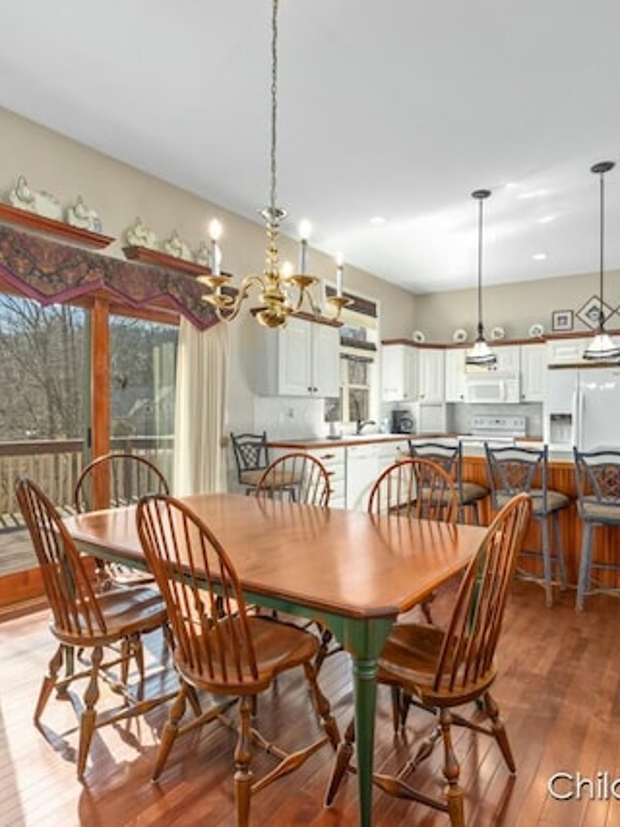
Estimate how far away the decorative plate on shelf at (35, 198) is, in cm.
337.9
